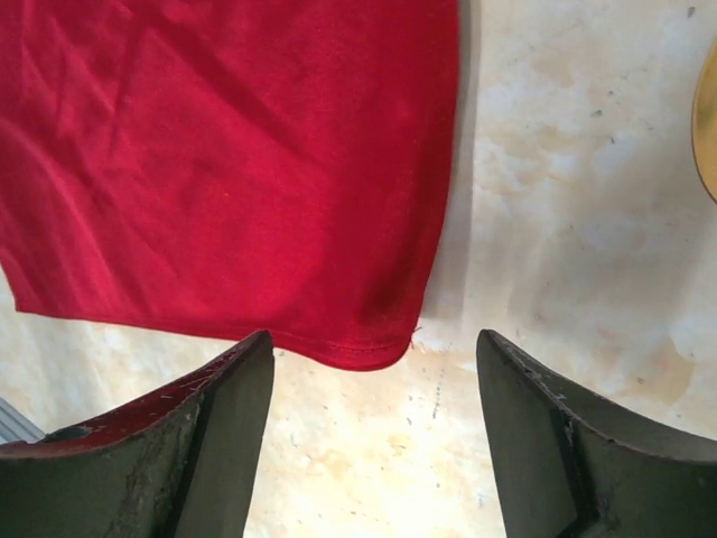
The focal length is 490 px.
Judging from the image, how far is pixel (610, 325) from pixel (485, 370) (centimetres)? 4.2 centimetres
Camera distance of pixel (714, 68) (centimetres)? 10.2 centimetres
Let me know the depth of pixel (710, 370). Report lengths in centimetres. 12.7 centimetres
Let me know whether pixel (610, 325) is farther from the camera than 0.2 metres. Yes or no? No
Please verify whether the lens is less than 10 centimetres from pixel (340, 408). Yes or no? No
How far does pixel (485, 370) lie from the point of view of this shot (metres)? 0.135 metres
